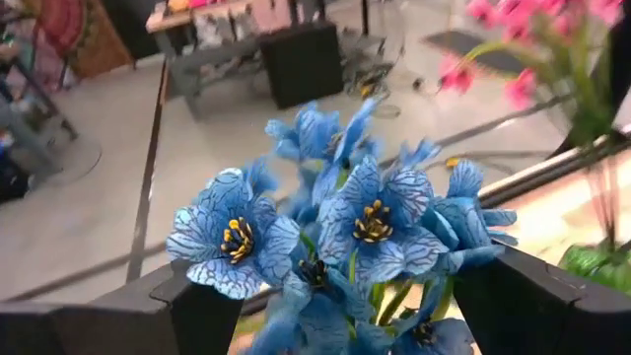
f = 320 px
Relative to where the gripper currently aims, the green vase lies 287 mm right and 146 mm down.
The approach-axis offset between the TCP and the green vase is 208 mm.
